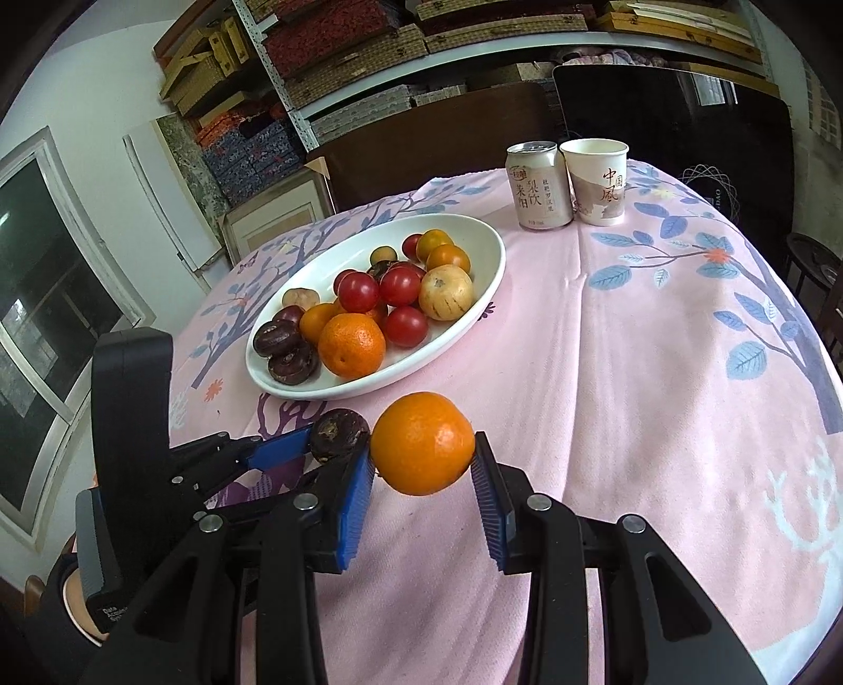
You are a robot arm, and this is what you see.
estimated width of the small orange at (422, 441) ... 1.3 inches
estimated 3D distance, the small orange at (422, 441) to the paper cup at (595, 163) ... 11.5 inches
